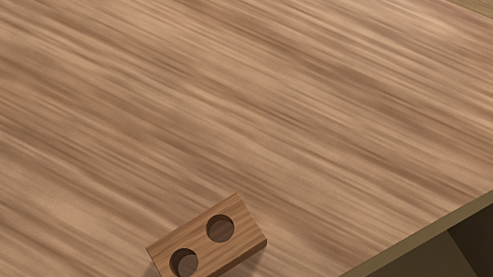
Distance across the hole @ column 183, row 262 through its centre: 1.6cm
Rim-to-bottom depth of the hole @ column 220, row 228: 1.9cm
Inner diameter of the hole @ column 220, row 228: 1.6cm
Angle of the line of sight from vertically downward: 19 deg
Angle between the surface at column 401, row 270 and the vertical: 90 deg
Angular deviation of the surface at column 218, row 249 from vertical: 90 deg
